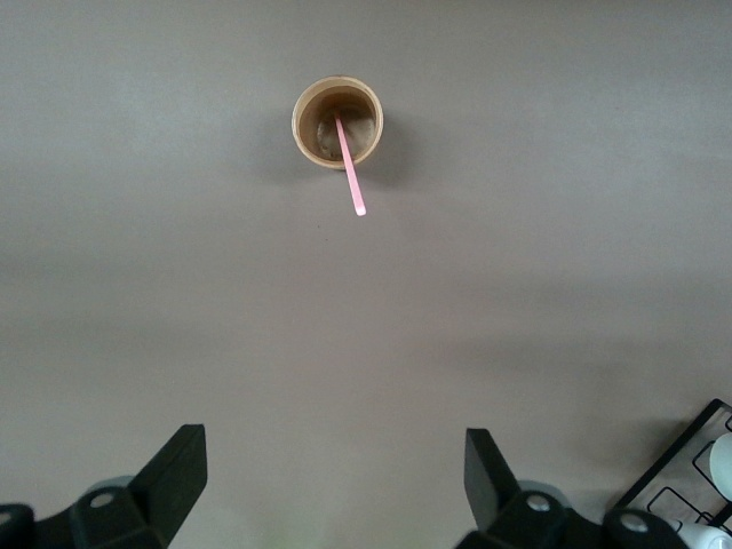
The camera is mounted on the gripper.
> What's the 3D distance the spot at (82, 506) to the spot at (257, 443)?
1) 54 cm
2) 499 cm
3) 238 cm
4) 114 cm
1
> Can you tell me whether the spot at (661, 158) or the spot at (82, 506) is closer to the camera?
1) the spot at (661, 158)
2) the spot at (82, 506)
2
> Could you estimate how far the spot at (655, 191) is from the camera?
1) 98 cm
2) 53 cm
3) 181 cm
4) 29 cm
2
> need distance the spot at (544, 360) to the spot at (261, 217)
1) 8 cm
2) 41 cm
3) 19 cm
2
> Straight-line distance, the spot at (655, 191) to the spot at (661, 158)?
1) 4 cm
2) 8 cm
1
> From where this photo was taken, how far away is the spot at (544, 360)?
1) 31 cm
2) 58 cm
2
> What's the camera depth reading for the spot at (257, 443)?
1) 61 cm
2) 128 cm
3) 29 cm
1
